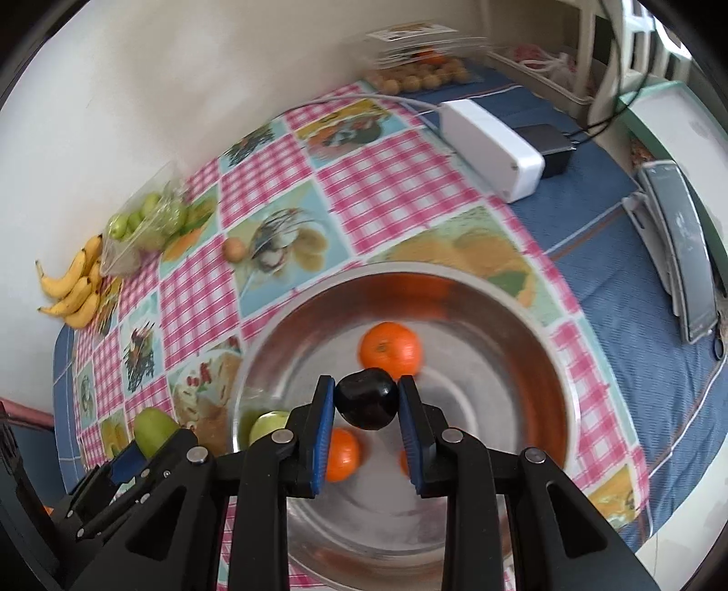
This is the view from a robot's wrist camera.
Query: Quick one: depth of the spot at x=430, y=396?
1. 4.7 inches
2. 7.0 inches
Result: 2. 7.0 inches
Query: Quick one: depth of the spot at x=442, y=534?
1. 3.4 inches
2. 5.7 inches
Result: 2. 5.7 inches
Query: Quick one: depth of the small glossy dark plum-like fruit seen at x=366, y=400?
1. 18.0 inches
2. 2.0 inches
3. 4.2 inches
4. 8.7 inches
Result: 3. 4.2 inches
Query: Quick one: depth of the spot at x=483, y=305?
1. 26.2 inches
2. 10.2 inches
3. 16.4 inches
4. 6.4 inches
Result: 4. 6.4 inches
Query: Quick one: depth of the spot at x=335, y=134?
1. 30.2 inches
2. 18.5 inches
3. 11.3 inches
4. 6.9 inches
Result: 3. 11.3 inches
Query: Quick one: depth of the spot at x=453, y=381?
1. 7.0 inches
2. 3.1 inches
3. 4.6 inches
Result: 1. 7.0 inches
